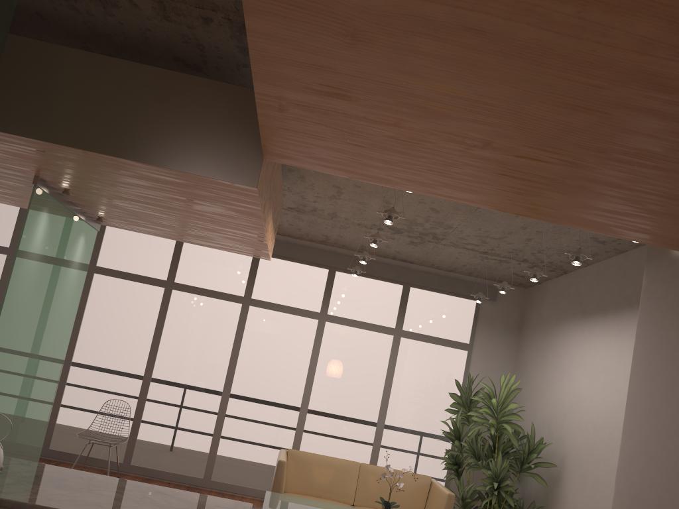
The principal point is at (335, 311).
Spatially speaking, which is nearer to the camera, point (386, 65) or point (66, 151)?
point (386, 65)

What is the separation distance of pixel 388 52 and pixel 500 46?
1.26ft

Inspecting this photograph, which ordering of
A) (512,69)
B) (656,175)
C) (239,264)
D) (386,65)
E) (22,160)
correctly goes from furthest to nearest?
(239,264) > (22,160) > (656,175) > (386,65) > (512,69)

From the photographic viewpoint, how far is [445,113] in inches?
94.6

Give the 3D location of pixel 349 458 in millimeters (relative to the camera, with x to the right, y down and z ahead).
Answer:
(178, 1897, 7548)

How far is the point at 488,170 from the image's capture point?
2882 mm

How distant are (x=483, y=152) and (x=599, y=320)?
3.79 m

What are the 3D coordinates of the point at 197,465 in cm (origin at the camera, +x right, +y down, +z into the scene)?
(-174, 195, 740)

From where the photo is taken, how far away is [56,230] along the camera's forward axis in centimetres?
453

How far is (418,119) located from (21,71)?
2.34 meters

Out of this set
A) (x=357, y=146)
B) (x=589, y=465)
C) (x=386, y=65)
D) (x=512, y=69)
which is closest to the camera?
(x=512, y=69)

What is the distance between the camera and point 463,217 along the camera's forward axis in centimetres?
555

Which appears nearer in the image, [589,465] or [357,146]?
[357,146]

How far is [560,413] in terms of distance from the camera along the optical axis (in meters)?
6.25

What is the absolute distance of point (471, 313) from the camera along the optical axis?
310 inches

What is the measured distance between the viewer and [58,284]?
4.76 metres

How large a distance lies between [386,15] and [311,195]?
400 centimetres

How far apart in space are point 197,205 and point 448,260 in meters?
4.05

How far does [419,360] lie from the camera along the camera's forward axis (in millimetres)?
7753

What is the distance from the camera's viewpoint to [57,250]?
15.1 feet

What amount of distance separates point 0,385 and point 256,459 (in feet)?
12.5

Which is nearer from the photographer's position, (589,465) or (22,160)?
(22,160)

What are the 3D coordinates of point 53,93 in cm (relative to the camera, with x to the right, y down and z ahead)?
(-159, -123, 331)
